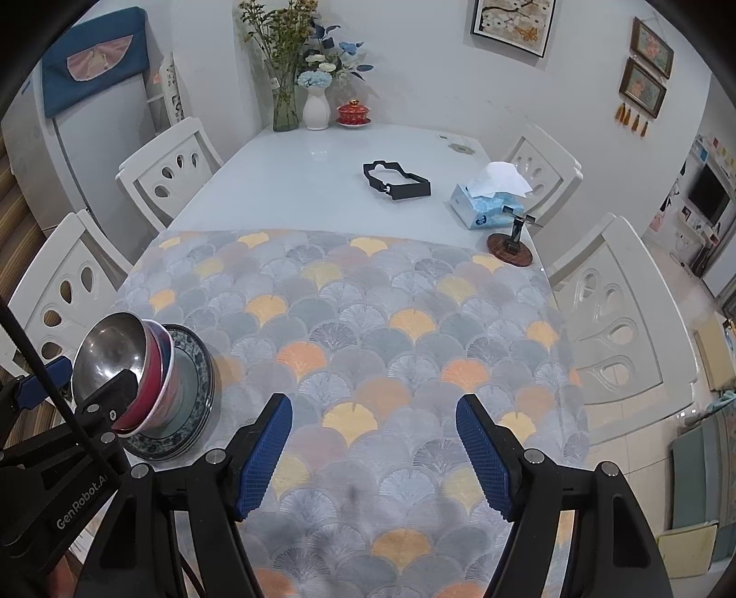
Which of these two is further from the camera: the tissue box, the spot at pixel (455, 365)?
The tissue box, by depth.
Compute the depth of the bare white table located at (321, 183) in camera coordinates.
Its depth is about 561 mm.
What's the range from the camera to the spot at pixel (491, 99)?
Roughly 686 mm from the viewpoint.
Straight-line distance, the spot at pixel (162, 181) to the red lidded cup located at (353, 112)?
~612 mm
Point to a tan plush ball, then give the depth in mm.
This image doesn't seem to have a tan plush ball in it.
